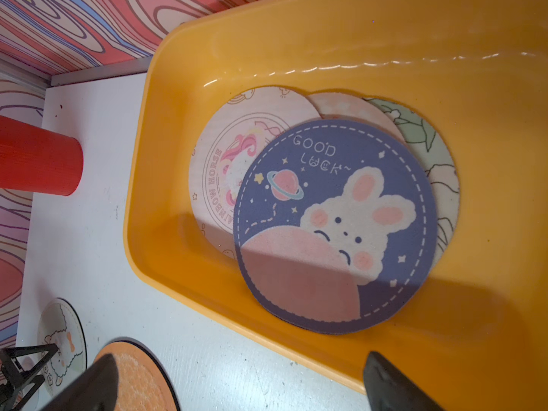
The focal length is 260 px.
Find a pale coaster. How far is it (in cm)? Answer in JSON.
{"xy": [263, 111], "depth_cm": 28.2}
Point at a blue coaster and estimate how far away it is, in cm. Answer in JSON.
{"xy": [334, 226], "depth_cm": 23.6}
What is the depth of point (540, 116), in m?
0.176
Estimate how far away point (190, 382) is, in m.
0.322
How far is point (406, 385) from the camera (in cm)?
7.6
